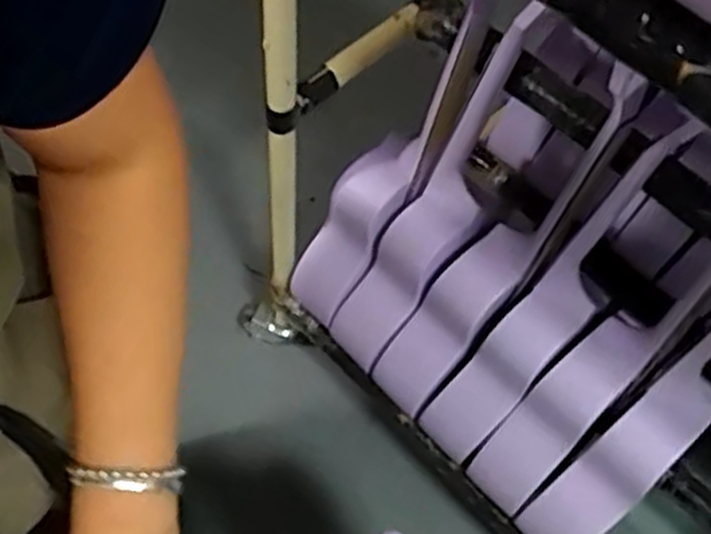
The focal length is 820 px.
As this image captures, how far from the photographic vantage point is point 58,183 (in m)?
0.367

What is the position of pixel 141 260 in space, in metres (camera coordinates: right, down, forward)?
(-0.097, -0.002, 0.361)

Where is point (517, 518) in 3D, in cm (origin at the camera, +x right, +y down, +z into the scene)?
(18.3, 29.1, 95.4)

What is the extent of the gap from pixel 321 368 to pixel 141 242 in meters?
0.935

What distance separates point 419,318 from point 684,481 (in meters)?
0.389

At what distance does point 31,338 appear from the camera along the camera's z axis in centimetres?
45.9

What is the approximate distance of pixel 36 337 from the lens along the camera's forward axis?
18.25 inches

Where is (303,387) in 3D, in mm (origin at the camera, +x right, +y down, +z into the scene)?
(-85, 189, 1272)

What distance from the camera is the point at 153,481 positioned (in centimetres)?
38.4

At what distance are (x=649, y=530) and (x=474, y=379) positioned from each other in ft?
1.551

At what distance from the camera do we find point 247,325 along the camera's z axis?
1.276 metres

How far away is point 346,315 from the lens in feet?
3.379

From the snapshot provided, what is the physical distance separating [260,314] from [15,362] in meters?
0.762

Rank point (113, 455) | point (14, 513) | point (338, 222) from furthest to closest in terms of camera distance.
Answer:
1. point (338, 222)
2. point (14, 513)
3. point (113, 455)

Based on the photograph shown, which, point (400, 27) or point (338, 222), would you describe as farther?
point (338, 222)

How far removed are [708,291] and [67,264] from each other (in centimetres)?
61.7

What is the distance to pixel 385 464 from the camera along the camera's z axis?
47.93 inches

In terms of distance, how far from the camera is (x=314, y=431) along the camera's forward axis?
1251 mm

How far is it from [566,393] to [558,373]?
0.88 inches

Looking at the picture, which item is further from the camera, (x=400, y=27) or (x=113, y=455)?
(x=400, y=27)

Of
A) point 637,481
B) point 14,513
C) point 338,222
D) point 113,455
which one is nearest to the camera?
point 113,455

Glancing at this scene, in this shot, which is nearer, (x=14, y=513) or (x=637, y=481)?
(x=14, y=513)

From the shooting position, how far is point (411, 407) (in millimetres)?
1011
